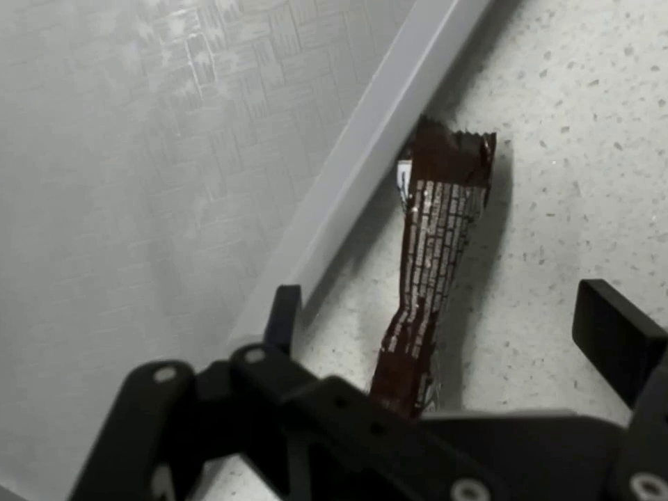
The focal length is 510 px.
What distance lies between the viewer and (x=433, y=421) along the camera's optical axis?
0.092m

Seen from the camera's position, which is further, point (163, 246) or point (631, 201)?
point (163, 246)

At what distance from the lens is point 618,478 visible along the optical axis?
2.73 inches

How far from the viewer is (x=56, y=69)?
0.188 m

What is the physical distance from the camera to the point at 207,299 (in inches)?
8.15

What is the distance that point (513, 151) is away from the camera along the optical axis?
175 mm

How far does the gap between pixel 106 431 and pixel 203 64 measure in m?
0.133

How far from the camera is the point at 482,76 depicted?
17.0cm

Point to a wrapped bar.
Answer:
(438, 237)

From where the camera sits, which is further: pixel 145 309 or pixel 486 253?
pixel 145 309

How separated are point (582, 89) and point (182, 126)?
0.459 feet

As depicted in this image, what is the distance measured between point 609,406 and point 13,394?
257 millimetres

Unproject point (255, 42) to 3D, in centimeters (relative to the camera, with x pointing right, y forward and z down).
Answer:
(-2.7, 17.5, -7.2)

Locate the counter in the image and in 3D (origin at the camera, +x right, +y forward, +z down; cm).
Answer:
(625,175), at (10.0, 17.2, -2.6)

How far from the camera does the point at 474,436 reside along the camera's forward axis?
8.8cm

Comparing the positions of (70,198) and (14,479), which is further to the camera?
(14,479)

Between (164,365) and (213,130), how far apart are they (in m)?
0.103

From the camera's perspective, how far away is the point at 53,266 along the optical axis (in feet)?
0.698

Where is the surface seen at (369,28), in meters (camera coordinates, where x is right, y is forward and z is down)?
(0.012, 0.168, -0.074)

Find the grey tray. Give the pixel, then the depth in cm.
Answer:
(356, 163), 17.2 cm
